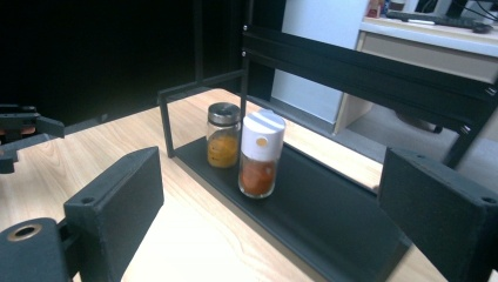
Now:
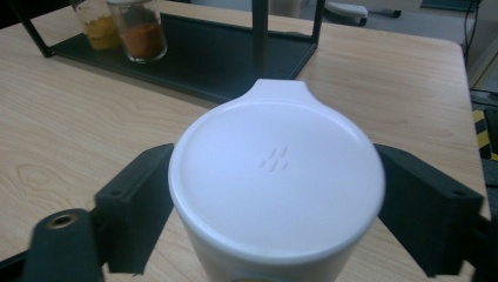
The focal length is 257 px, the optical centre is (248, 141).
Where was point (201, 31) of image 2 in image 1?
[302, 164]
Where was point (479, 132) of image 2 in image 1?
out of view
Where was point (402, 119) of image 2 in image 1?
out of view
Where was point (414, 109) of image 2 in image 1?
out of view
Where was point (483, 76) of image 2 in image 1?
out of view
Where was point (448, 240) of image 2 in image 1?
on the gripper
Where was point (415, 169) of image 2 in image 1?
on the gripper
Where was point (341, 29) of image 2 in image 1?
hidden
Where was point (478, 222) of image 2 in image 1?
on the gripper
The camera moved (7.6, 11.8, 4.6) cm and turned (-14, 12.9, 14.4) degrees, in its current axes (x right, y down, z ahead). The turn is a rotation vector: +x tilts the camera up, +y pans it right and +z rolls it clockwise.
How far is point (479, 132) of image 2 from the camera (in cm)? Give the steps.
Match in image 1: out of view, so can't triangulate
Depth: about 109.2 cm
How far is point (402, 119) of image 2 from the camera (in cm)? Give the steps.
Match in image 1: out of view, so can't triangulate
Depth: about 30.6 cm
